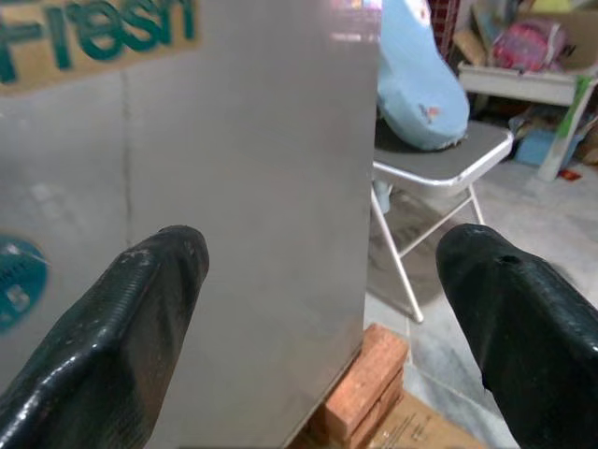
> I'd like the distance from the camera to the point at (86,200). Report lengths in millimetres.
236 mm
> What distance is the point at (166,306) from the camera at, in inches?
3.0 in
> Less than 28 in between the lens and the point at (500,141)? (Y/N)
N
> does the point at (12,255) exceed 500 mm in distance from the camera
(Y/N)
N
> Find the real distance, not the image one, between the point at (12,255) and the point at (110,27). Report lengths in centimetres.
13.9 cm
